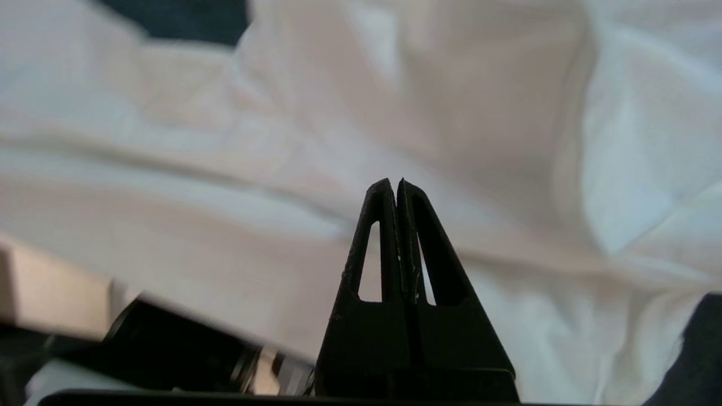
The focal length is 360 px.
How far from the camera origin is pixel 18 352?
389 mm
